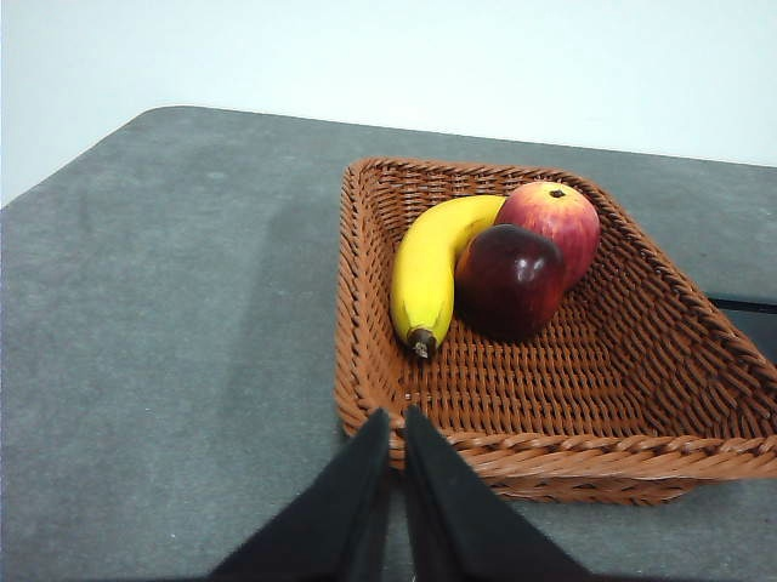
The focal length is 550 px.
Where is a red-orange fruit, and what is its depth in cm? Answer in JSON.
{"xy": [554, 218], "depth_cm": 33.8}
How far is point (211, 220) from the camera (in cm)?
44.7
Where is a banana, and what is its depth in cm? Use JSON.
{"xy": [431, 268], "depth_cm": 31.4}
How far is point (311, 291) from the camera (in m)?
0.37
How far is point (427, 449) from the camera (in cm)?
10.0
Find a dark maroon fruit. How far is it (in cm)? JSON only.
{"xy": [510, 279], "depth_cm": 30.2}
